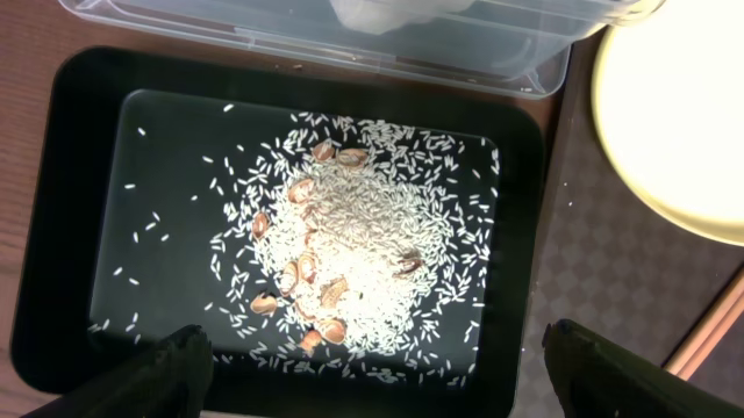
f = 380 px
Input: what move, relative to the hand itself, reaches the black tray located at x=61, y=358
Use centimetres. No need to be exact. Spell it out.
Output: Eighteen centimetres left; ten centimetres down; eight centimetres forward.
